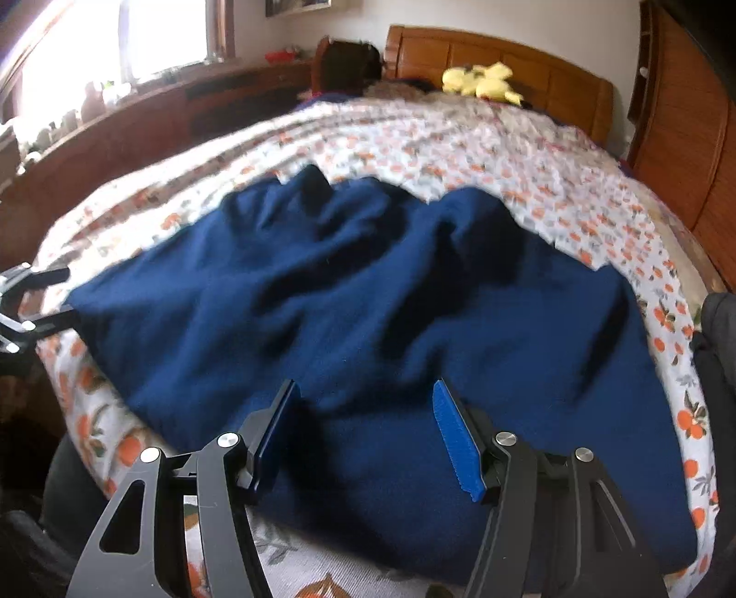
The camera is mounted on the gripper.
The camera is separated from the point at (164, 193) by 14.4 in.
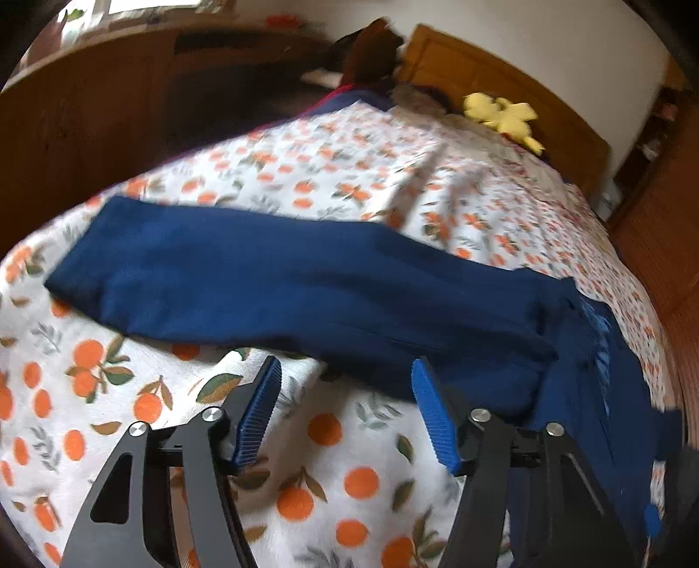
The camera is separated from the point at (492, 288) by 9.4 in.
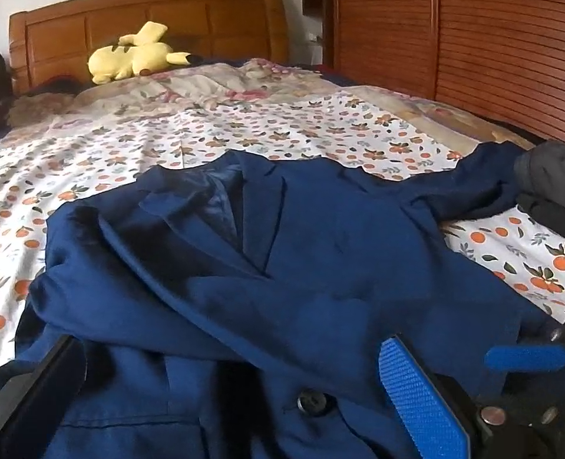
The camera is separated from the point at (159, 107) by 43.2 in.
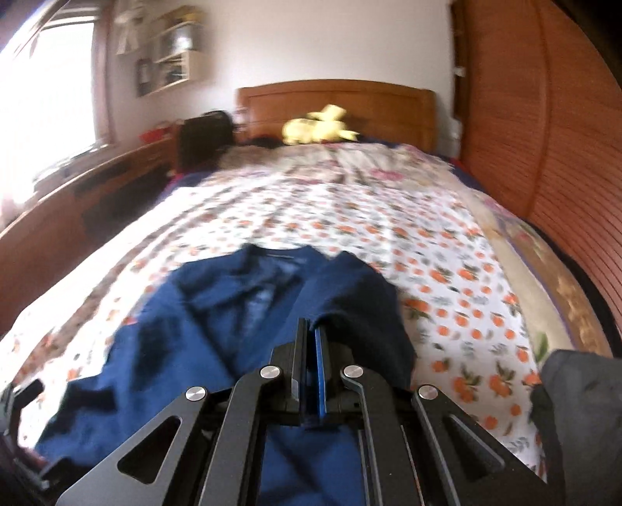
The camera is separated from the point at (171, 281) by 16.4 in.
